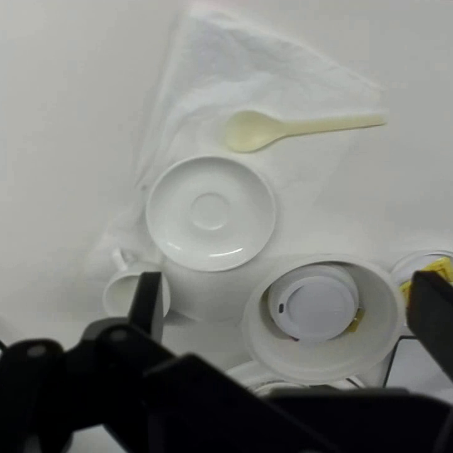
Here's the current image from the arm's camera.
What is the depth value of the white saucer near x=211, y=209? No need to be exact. 0.43 meters.
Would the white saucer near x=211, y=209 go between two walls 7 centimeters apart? No.
